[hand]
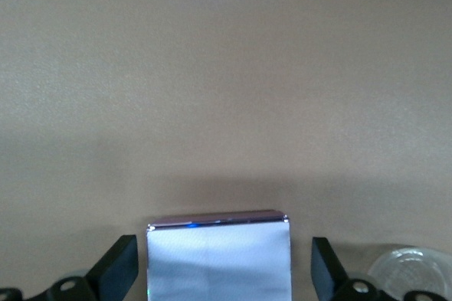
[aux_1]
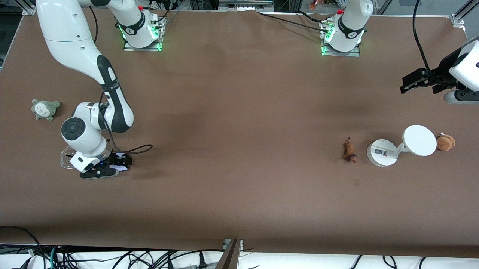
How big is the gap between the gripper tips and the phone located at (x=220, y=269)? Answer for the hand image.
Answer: 1.5 cm
